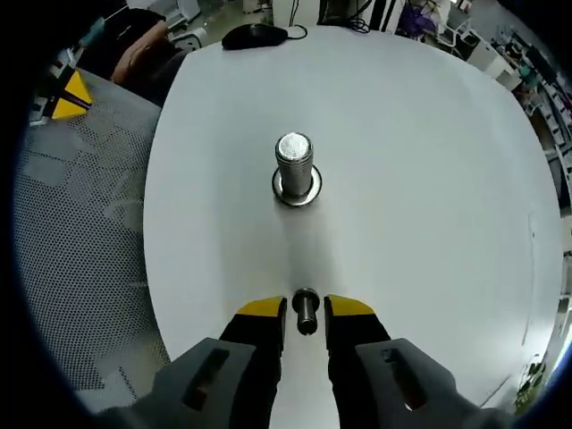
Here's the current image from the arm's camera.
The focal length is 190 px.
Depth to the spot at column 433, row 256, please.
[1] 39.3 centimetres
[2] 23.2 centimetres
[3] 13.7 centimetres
[3] 13.7 centimetres
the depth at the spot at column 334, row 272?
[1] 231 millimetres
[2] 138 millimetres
[2] 138 millimetres
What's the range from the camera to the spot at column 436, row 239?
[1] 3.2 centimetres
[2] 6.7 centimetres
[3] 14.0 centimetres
[3] 14.0 centimetres
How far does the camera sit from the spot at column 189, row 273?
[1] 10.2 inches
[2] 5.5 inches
[2] 5.5 inches
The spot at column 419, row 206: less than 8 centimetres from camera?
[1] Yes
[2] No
[2] No
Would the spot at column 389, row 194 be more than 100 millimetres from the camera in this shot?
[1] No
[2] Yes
[2] Yes
